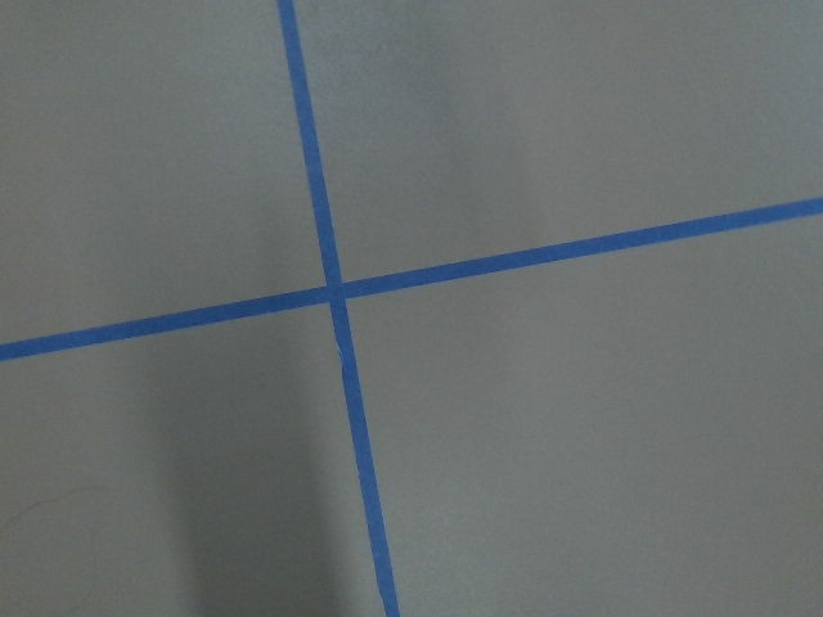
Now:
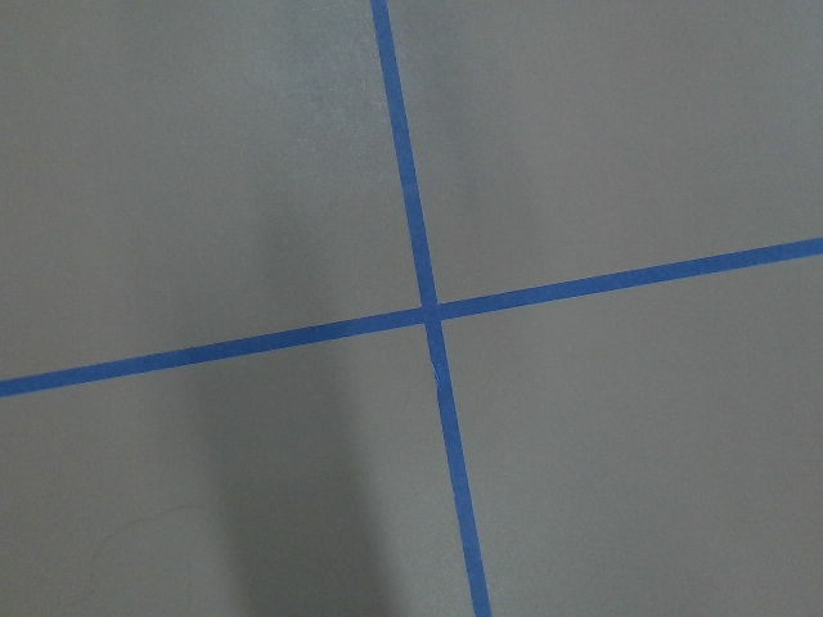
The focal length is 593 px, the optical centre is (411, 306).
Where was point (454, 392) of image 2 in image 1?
[359, 371]
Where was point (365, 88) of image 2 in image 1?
[269, 68]
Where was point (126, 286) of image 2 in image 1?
[27, 267]
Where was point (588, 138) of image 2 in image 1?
[491, 117]
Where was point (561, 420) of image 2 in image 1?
[465, 398]
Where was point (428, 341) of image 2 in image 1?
[333, 320]
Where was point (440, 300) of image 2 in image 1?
[344, 278]
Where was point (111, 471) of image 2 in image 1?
[11, 455]
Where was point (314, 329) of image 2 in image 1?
[218, 309]
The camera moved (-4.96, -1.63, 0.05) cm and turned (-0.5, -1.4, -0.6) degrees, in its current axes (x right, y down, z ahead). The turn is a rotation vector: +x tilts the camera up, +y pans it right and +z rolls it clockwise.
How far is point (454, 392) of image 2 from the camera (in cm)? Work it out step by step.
In image 1: (359, 371)
Lens distortion: small
With the camera's turn undone = (359, 371) rotated by (0.5, 1.4, 0.6) degrees = (373, 365)
Disparity in x = 373 − 454 = -81 px
Pixels from centre = 373 − 411 = -38 px
Depth = (focal length × move right − pixels from centre × move ahead) / disparity = (593 × (-4.96) − (-38) × 0.05) / (-81) = (-2941.28 − (-1.9)) / (-81) = -2939.38 / (-81) = 36.3 cm
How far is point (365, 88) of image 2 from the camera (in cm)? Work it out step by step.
In image 1: (269, 68)
Lens distortion: small
With the camera's turn undone = (269, 68) rotated by (0.5, 1.4, 0.6) degrees = (286, 62)
Disparity in x = 286 − 365 = -79 px
Pixels from centre = 286 − 411 = -125 px
Depth = (focal length × move right − pixels from centre × move ahead) / disparity = (593 × (-4.96) − (-125) × 0.05) / (-79) = (-2941.28 − (-6.25)) / (-79) = -2935.03 / (-79) = 37.2 cm
